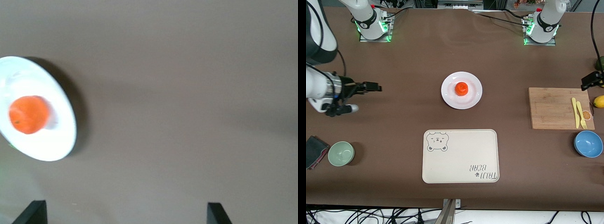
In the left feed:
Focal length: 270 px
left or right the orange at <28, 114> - Left
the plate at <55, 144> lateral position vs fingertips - 17.3 cm left
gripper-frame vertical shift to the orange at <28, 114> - 1.1 cm up
